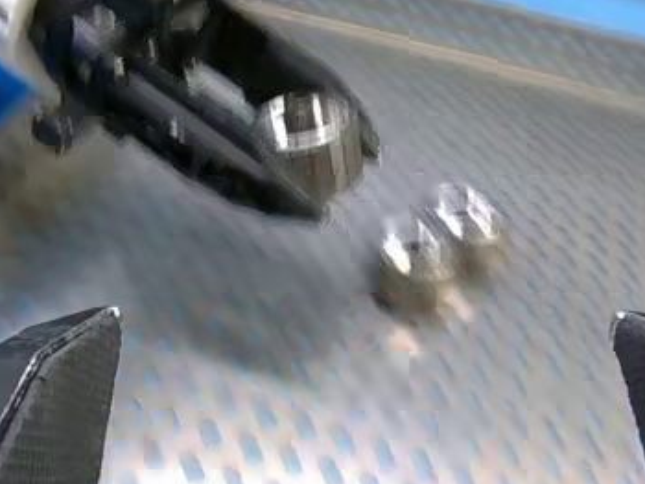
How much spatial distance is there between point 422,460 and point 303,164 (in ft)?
0.39

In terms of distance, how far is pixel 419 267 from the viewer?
11.91 inches

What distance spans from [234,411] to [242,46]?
0.13 metres

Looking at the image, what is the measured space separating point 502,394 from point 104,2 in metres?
0.20

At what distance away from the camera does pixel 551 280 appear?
341mm

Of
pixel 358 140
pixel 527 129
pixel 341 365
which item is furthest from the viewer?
pixel 527 129

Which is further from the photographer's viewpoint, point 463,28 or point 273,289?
point 463,28

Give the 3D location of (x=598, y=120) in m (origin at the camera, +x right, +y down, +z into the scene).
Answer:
(0.168, -0.074, 0.455)

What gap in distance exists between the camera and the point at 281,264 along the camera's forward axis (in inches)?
12.66

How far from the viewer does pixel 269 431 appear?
0.26 m

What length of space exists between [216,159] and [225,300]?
0.298 ft

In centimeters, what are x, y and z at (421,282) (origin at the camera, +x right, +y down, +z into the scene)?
(4.0, 1.7, 30.0)

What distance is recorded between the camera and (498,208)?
0.37 metres

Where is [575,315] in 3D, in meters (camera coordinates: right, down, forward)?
(0.112, 0.033, 0.326)

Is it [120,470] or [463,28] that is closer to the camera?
[120,470]

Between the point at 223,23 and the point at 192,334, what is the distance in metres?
0.12

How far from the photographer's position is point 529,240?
0.36 m

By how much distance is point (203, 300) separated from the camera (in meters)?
0.30

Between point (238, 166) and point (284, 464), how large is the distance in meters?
0.11

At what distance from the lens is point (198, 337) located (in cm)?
28.6

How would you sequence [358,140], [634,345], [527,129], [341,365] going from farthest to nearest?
[527,129] → [341,365] → [358,140] → [634,345]

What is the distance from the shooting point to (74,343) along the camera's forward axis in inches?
3.32
